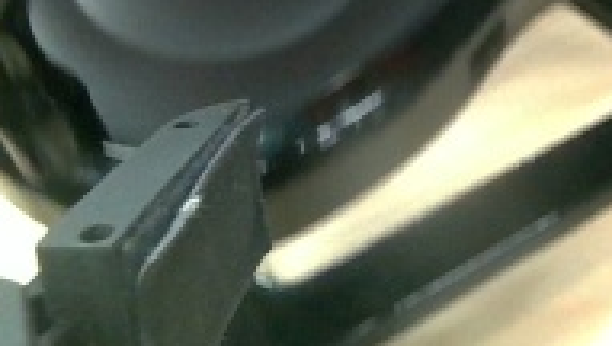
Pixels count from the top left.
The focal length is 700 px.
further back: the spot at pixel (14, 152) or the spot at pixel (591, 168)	The spot at pixel (591, 168).
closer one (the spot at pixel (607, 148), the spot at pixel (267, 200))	The spot at pixel (267, 200).
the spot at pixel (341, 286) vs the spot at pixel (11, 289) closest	The spot at pixel (11, 289).
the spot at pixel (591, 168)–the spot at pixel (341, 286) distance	9.8 centimetres.
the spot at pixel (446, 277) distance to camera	22.1 centimetres.
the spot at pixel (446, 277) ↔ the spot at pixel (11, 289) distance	16.8 centimetres.
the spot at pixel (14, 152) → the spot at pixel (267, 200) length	4.6 centimetres.
